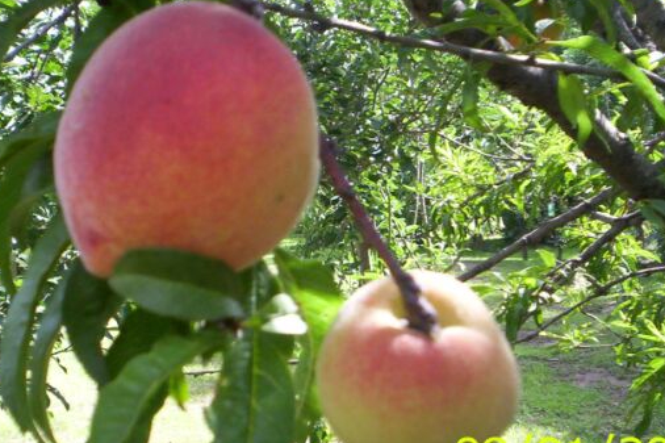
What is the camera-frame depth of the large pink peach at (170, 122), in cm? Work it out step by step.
Edges: (189, 0), (191, 252)
Actual span across the view ≈ 5.6 cm
Apparent span = √((191 − 189)² + (252 − 0)²) = 252 px
Focal length ≈ 870 px
Depth = focal length × actual span ÷ apparent span = 870 × 5.6 ÷ 252 = 19.3 cm
